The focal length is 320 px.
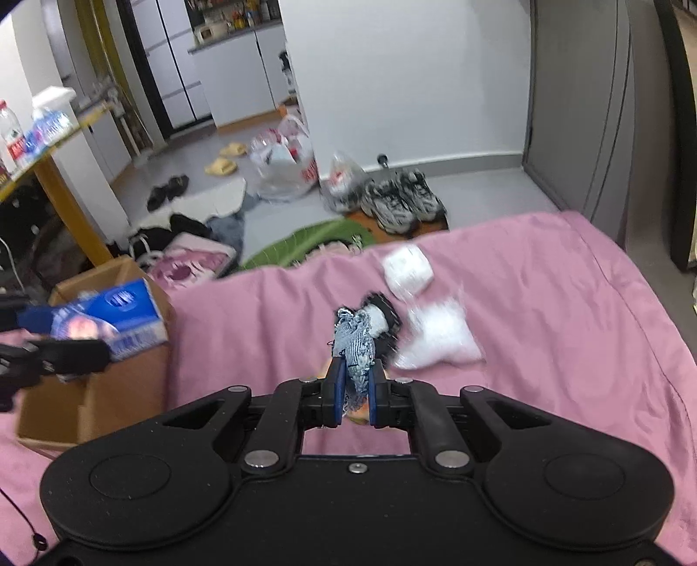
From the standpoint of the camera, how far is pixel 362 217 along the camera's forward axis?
3.807ft

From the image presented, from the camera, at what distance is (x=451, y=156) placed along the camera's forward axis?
4.086 feet

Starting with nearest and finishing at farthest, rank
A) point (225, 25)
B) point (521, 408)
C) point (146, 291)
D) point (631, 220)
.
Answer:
point (521, 408) < point (146, 291) < point (631, 220) < point (225, 25)

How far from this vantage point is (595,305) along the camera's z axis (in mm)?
258

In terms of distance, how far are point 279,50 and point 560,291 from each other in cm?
228.4

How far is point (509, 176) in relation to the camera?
4.070 feet

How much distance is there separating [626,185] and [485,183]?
619 mm

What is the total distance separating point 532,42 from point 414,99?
0.562 meters

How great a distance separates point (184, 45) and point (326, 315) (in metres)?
2.930

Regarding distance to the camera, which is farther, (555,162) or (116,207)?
(116,207)

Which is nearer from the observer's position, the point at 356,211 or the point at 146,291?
the point at 146,291

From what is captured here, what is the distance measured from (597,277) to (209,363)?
1.360ft

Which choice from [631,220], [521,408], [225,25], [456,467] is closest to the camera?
[456,467]

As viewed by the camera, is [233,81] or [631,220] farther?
[233,81]

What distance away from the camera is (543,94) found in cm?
94.9

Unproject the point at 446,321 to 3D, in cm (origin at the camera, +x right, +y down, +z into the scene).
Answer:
(7.0, 2.7, 25.3)

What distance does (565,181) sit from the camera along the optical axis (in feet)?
3.309

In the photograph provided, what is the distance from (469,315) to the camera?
0.281 m

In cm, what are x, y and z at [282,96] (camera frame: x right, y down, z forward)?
(-54.2, -136.5, 199.5)

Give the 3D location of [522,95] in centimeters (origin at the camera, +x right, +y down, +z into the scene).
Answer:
(67.0, -78.5, 103.6)

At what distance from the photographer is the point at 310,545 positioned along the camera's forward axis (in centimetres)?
3.6

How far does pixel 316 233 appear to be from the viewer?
114.7 centimetres

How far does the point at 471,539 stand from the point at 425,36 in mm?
1255
